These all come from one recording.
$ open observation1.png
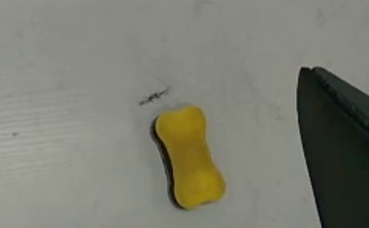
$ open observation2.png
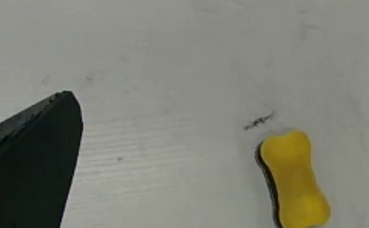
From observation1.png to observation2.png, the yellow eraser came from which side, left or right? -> left
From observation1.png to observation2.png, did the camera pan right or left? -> left
